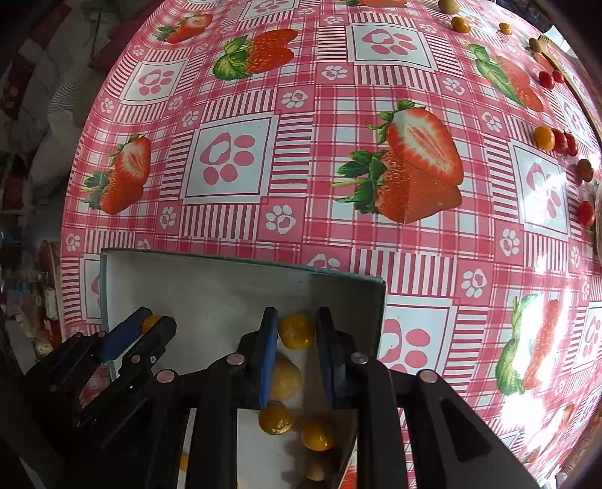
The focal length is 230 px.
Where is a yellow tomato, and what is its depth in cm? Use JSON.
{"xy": [297, 331], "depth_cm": 12.7}
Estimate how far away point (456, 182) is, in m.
0.114
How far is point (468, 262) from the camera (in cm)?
11.2
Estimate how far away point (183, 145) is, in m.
0.167
